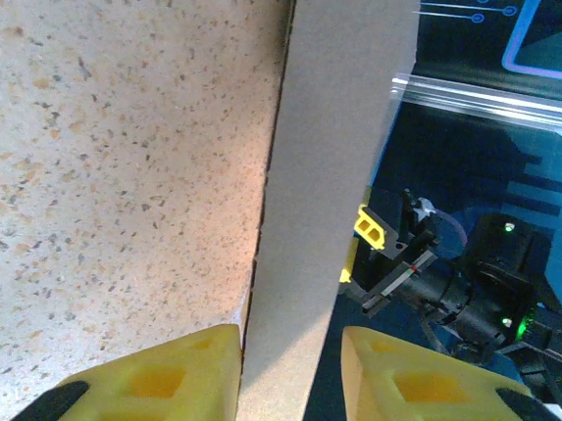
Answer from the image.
pixel x=94, y=50 camera distance: 115 millimetres
pixel x=457, y=348 camera distance: 355 millimetres
pixel x=267, y=114 depth (from camera): 229 millimetres
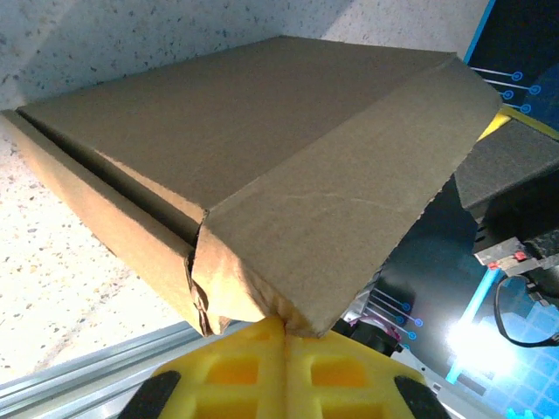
pixel x=299, y=58 camera distance: 199 millimetres
pixel x=20, y=279 camera distance: 199 millimetres
pixel x=86, y=136 depth (from camera): 127 millimetres
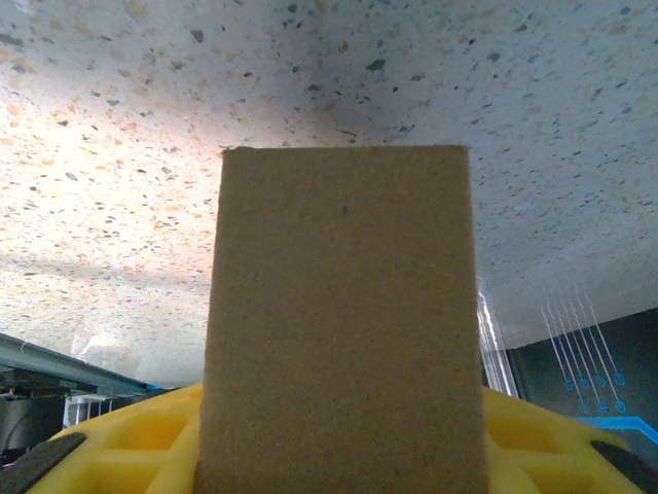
pixel x=652, y=373 camera distance: 556 millimetres
pixel x=60, y=104 camera distance: 92 millimetres
pixel x=247, y=277 depth (from camera): 57 millimetres
